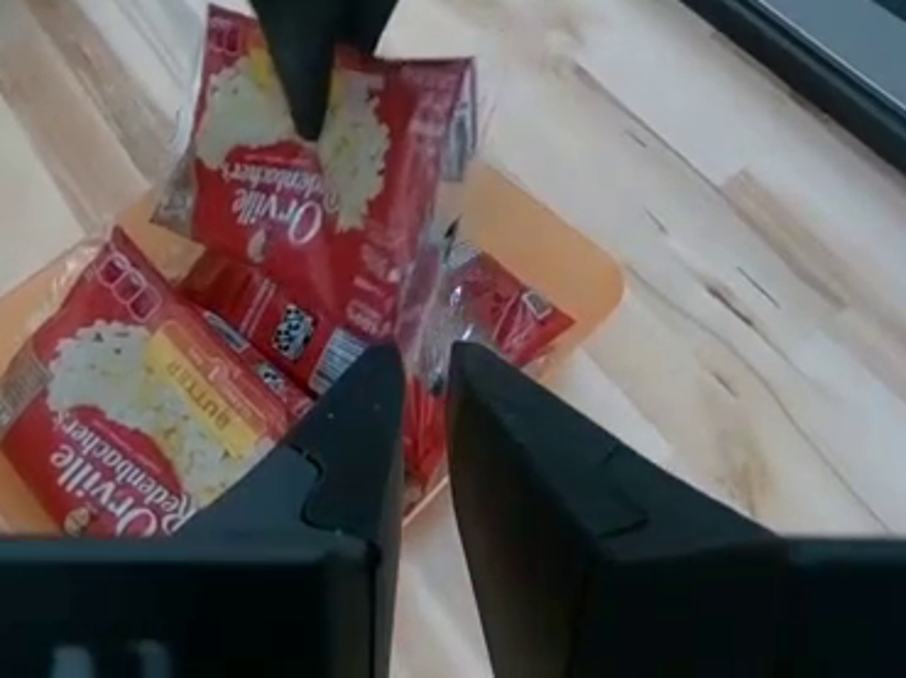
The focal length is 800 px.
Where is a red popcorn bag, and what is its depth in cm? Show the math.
Location: (133, 412)
Edges: (45, 505), (211, 319)
Size in pixels = sqrt((211 - 45)^2 + (505 - 319)^2) = 249 px
Actual size ≈ 9.8 cm
Distance from the camera = focal length * actual size / size in pixels = 800 * 9.8 / 249 = 31.5 cm
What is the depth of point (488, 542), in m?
0.087
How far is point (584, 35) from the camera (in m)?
0.515
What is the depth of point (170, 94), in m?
0.489
